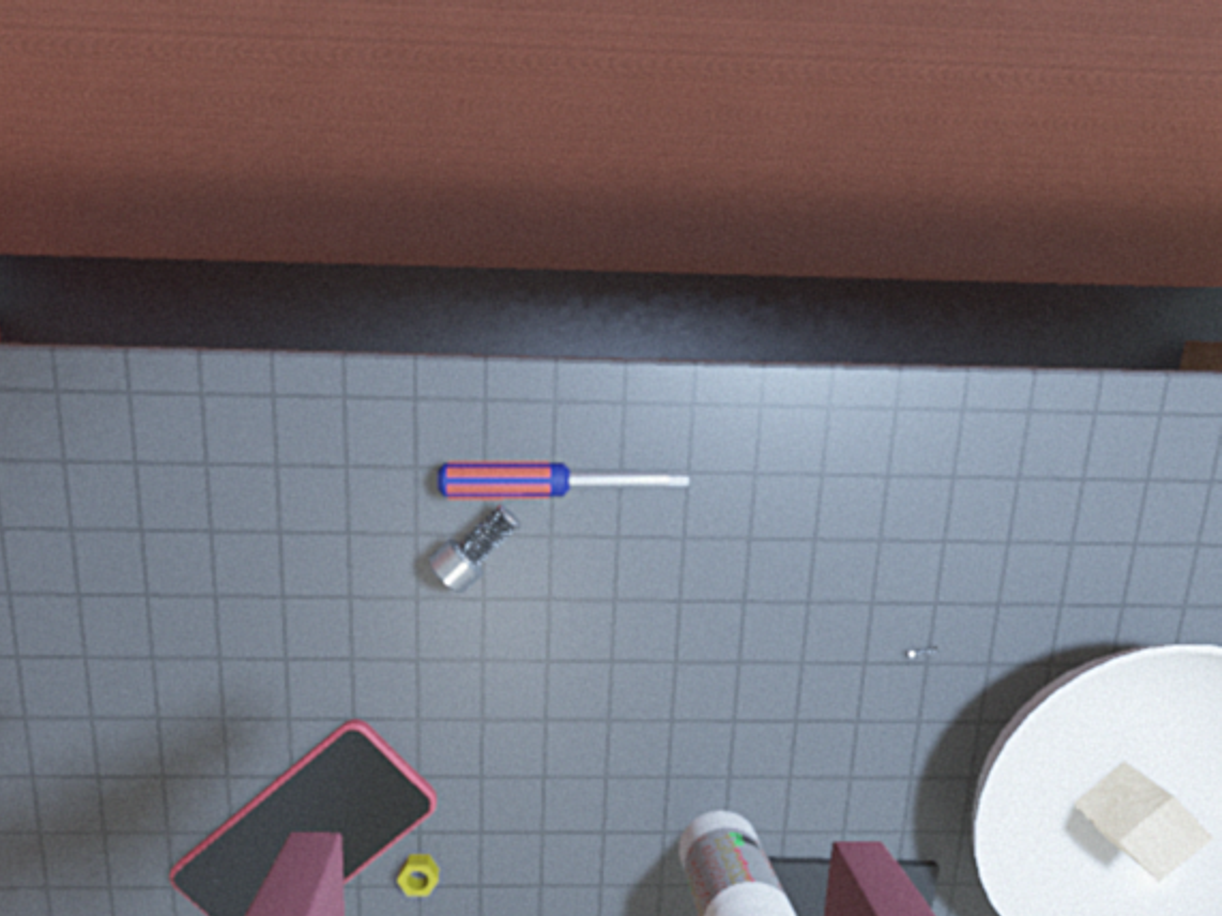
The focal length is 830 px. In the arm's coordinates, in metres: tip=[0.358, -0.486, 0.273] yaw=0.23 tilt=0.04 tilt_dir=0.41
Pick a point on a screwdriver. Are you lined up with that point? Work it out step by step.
Screwdriver: pixel (538, 480)
Going straight down, the gripper lands at: (532, 509)
Error right in the picture ≈ 0.001 m
Error up in the picture ≈ 0.018 m
Picture right, in the arm's axes = (cos(yaw), sin(yaw)) = (cos(0.23), sin(0.23)) = (0.974, 0.228)
Picture up, in the arm's axes = (-sin(yaw), cos(yaw)) = (-0.228, 0.974)
Move = error right × picture right + error up × picture up = 0.001 × (0.974, 0.228) + 0.018 × (-0.228, 0.974) = (-0.003, 0.018) m
New position = tip + move = (0.358, -0.486) + (-0.003, 0.018) = (0.355, -0.468) m
Distance to move = √((-0.003)² + 0.018²) = 0.018 m
Lined up (within 0.02 m)? 0.018 < 0.02, so yes
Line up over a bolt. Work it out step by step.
Bolt: pixel (471, 551)
Going straight down, the gripper lands at: (532, 509)
Error right in the picture ≈ -0.031 m
Error up in the picture ≈ -0.016 m
Picture right, in the arm's axes = (cos(yaw), sin(yaw)) = (cos(0.23), sin(0.23)) = (0.974, 0.228)
Picture up, in the arm's axes = (-sin(yaw), cos(yaw)) = (-0.228, 0.974)
Move = error right × picture right + error up × picture up = -0.031 × (0.974, 0.228) + (-0.016) × (-0.228, 0.974) = (-0.027, -0.023) m
New position = tip + move = (0.358, -0.486) + (-0.027, -0.023) = (0.331, -0.509) m
Distance to move = √((-0.027)² + (-0.023)²) = 0.035 m
Lined up before the move (within 0.02 m)? 0.035 ≥ 0.02, so no
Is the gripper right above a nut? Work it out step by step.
Nut: pixel (418, 884)
Going straight down, the gripper lands at: (532, 509)
Error right in the picture ≈ -0.061 m
Error up in the picture ≈ -0.213 m
Picture right, in the arm's axes = (cos(yaw), sin(yaw)) = (cos(0.23), sin(0.23)) = (0.974, 0.228)
Picture up, in the arm's axes = (-sin(yaw), cos(yaw)) = (-0.228, 0.974)
Move = error right × picture right + error up × picture up = -0.061 × (0.974, 0.228) + (-0.213) × (-0.228, 0.974) = (-0.011, -0.221) m
New position = tip + move = (0.358, -0.486) + (-0.011, -0.221) = (0.347, -0.707) m
Distance to move = √((-0.011)² + (-0.221)²) = 0.221 m
Lined up (within 0.02 m)? 0.221 ≥ 0.02, so no
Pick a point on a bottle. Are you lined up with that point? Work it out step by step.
Bottle: pixel (743, 910)
Going straight down, the gripper lands at: (532, 509)
Error right in the picture ≈ 0.098 m
Error up in the picture ≈ -0.176 m
Picture right, in the arm's axes = (cos(yaw), sin(yaw)) = (cos(0.23), sin(0.23)) = (0.974, 0.228)
Picture up, in the arm's axes = (-sin(yaw), cos(yaw)) = (-0.228, 0.974)
Move = error right × picture right + error up × picture up = 0.098 × (0.974, 0.228) + (-0.176) × (-0.228, 0.974) = (0.136, -0.149) m
New position = tip + move = (0.358, -0.486) + (0.136, -0.149) = (0.494, -0.635) m
Distance to move = √(0.136² + (-0.149)²) = 0.202 m
Lined up (within 0.02 m)? 0.202 ≥ 0.02, so no
